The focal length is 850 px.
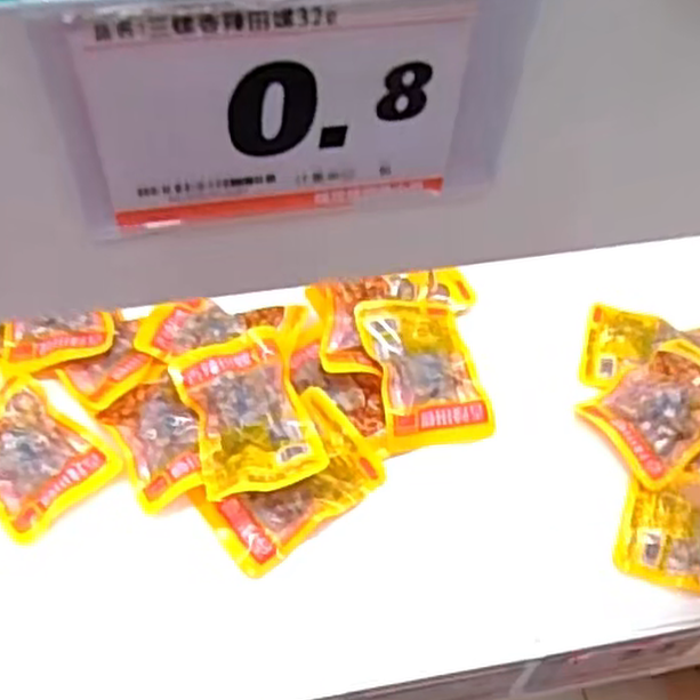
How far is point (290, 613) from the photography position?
0.533 m

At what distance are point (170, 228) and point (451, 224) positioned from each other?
7.3 centimetres

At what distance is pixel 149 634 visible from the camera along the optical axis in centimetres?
52.2

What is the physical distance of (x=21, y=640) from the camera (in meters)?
0.513

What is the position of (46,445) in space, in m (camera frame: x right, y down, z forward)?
(-0.203, 0.064, 0.565)

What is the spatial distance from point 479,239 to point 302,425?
14.04 inches

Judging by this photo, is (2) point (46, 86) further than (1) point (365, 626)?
No

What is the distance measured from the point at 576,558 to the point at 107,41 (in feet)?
1.585

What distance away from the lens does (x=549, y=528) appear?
571 mm

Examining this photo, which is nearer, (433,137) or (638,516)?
(433,137)

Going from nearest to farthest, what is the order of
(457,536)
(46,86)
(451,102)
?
(46,86)
(451,102)
(457,536)

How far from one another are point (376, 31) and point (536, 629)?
443mm

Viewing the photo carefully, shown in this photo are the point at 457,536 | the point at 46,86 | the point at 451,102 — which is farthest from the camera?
the point at 457,536

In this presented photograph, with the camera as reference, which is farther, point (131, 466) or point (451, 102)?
point (131, 466)

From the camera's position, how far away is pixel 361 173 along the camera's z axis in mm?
206

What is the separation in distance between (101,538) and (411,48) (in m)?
0.450

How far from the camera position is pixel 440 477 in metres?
0.591

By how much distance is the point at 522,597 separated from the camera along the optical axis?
1.786 ft

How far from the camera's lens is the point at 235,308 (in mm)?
656

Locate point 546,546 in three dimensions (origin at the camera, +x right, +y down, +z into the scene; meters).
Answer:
(0.131, 0.131, 0.564)

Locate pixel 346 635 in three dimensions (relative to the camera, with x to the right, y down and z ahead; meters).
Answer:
(-0.002, 0.180, 0.531)

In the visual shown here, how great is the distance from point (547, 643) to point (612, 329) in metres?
0.256

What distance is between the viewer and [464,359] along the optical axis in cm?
62.8
